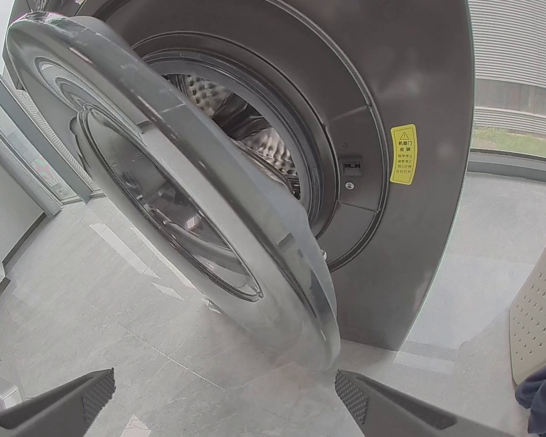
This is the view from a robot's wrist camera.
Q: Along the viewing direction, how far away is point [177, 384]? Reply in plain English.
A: The estimated depth of point [177, 384] from the camera is 531 millimetres.
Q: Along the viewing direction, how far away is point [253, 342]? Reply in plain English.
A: The estimated depth of point [253, 342] from the camera is 590 millimetres.
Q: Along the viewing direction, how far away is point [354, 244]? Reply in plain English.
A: The estimated depth of point [354, 244] from the camera is 293 millimetres.
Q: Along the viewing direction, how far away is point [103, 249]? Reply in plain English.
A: The estimated depth of point [103, 249] from the camera is 1233 millimetres.
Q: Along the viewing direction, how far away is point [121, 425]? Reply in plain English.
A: The estimated depth of point [121, 425] from the camera is 445 millimetres.
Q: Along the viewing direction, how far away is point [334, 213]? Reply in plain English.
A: The estimated depth of point [334, 213] from the camera is 276 millimetres.
